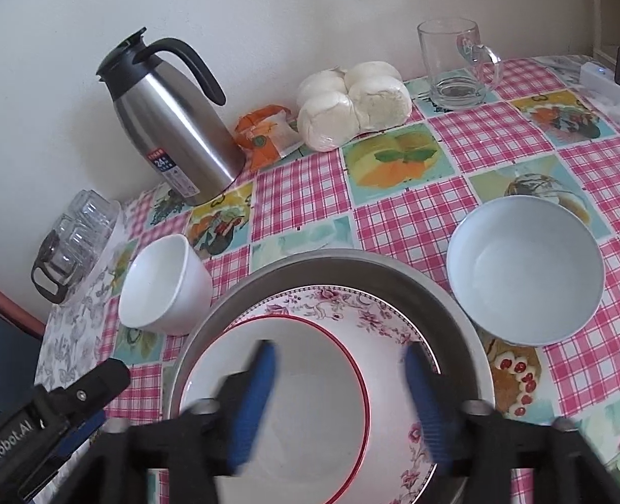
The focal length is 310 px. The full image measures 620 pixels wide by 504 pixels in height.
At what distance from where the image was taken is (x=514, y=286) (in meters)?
0.187

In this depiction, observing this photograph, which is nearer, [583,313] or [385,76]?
[583,313]

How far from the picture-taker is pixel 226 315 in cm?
24.6

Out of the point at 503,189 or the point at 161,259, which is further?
the point at 161,259

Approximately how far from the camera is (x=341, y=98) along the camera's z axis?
34.3 cm

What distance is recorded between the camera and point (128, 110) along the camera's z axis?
1.113ft

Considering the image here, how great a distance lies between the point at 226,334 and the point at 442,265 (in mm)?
181

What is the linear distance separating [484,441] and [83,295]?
67.0cm

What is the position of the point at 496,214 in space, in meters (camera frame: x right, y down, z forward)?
(0.137, -0.029, 0.200)

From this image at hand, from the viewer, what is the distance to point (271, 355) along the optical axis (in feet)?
0.366

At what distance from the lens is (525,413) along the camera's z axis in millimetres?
155

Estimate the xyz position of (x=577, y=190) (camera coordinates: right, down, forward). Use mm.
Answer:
(262, -66, 220)

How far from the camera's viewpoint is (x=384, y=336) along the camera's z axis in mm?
196

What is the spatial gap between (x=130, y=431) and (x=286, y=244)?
27.5 centimetres

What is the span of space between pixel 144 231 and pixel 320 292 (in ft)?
1.374

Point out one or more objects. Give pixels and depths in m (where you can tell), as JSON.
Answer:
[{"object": "floral plate", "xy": [382, 318], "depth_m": 0.195}, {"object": "orange packet", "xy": [266, 136], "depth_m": 0.410}, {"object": "glass mug", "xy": [453, 60]}, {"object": "red-rimmed white bowl", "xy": [311, 364]}, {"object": "pale blue bowl", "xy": [527, 270], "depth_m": 0.187}, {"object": "metal plate", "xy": [453, 324], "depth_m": 0.165}]

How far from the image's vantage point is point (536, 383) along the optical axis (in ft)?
0.534

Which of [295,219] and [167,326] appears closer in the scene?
[167,326]
